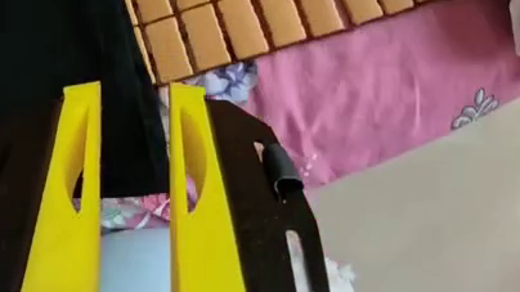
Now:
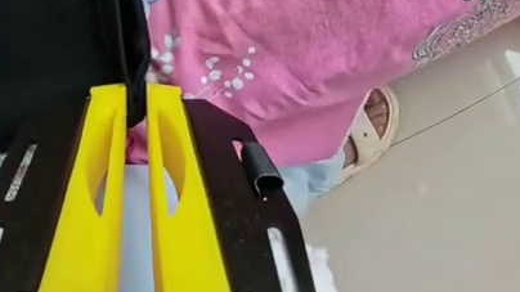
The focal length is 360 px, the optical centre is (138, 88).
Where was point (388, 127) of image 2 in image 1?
hidden
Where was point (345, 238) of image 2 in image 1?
hidden
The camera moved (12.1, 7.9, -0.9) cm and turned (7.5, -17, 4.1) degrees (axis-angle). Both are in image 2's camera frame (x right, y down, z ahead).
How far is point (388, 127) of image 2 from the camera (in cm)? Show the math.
Same point in image 1: hidden, so can't triangulate
Estimated depth ≈ 50.7 cm
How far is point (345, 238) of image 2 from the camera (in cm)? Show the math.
Same point in image 1: hidden, so can't triangulate
Estimated depth ≈ 54.9 cm
